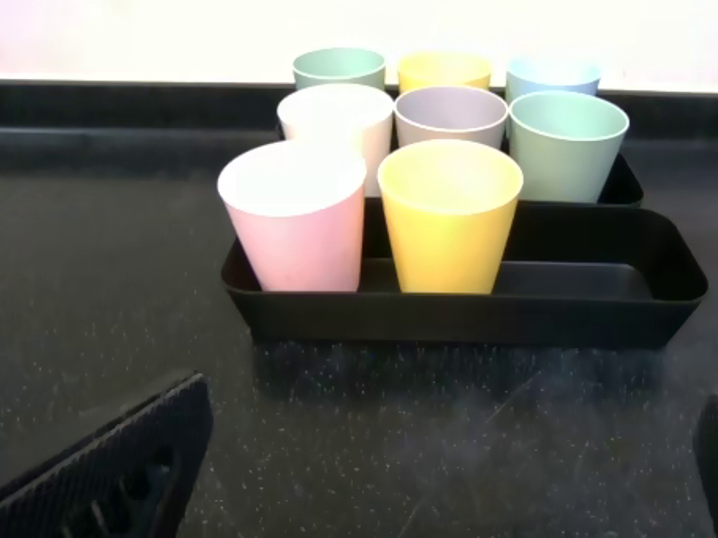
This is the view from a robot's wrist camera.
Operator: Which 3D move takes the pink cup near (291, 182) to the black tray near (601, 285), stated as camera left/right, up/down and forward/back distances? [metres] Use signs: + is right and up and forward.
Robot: (+0.185, -0.059, +0.039)
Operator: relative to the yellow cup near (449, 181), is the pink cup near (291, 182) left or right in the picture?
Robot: left
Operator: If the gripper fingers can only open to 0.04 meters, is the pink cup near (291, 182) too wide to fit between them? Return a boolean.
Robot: True
